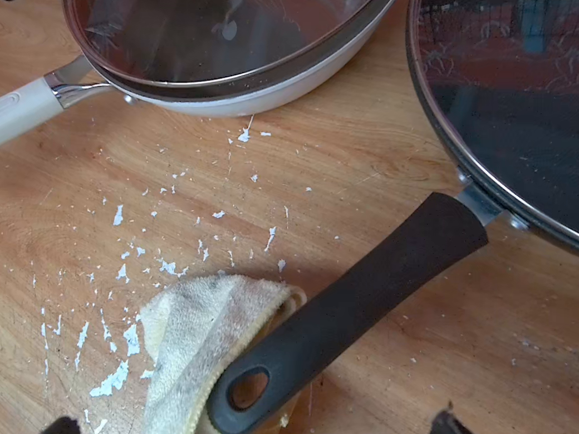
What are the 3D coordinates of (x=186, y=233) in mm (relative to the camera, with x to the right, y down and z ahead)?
(-94, 14, 329)

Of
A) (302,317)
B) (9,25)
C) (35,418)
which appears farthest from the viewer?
(9,25)

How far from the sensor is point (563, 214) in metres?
0.201

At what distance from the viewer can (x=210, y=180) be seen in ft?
1.130

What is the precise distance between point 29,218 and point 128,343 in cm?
17.7

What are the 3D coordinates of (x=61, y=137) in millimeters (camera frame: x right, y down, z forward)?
(-255, -82, 395)

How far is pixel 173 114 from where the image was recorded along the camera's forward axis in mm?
380

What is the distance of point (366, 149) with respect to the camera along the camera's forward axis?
33.1cm

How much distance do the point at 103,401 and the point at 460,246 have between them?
0.928ft

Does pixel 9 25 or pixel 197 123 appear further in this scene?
pixel 9 25

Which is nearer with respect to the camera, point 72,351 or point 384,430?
point 384,430

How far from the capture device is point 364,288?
0.613 ft

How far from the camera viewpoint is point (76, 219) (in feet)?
1.160

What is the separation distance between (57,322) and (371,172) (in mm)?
304

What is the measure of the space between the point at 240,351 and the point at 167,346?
8.2 cm

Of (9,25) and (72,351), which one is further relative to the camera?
(9,25)

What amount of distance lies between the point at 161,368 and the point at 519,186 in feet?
0.779

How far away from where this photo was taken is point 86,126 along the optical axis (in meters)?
0.395

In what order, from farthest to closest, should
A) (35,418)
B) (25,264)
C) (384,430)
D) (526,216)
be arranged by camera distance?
(25,264)
(35,418)
(384,430)
(526,216)

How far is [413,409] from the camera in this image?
10.12 inches

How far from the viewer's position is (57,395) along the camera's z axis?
295mm

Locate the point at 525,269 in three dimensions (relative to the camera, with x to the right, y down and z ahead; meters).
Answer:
(0.163, 0.035, 0.278)

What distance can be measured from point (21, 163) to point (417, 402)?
44.1 cm
